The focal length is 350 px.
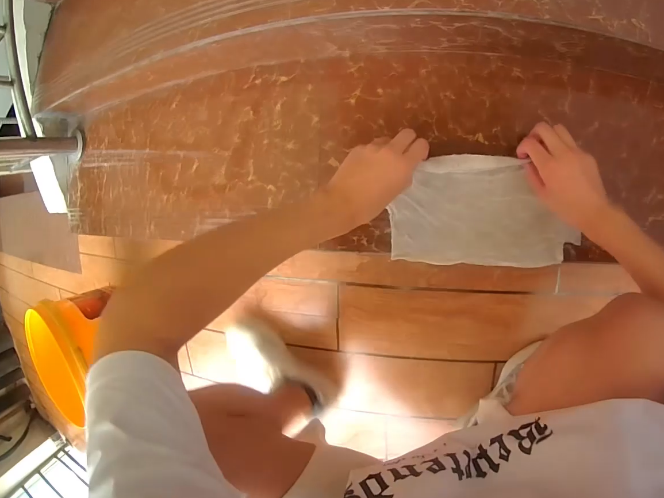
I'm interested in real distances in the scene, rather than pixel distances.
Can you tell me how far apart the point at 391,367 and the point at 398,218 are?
0.39 metres

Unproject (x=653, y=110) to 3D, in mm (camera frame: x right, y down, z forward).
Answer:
(495, -230, 354)

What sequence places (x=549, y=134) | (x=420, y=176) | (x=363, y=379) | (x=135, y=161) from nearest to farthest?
(x=549, y=134)
(x=420, y=176)
(x=135, y=161)
(x=363, y=379)

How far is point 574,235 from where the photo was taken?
1.415 ft

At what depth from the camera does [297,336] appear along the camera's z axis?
2.570 feet

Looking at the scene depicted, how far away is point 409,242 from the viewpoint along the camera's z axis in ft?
1.70

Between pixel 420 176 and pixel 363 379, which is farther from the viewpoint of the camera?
pixel 363 379

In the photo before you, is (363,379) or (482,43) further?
(363,379)

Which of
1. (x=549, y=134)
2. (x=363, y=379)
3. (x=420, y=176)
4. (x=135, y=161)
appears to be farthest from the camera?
(x=363, y=379)

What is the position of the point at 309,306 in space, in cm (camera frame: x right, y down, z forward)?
(-5.2, 12.5, 77.3)

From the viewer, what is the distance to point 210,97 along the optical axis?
1.948 ft

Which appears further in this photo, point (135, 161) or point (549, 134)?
point (135, 161)

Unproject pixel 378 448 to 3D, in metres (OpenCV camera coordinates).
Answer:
(0.093, 0.514, 0.806)

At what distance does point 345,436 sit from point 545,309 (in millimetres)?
597

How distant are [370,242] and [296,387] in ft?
1.12

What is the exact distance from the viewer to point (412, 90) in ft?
1.56

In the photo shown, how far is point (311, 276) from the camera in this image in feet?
2.49

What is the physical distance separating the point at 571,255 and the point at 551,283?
18.1cm

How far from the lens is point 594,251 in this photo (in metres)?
0.43

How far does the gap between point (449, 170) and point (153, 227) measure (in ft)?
1.98

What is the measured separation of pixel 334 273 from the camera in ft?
2.43

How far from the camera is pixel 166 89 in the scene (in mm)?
618

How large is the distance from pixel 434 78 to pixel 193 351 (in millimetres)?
925
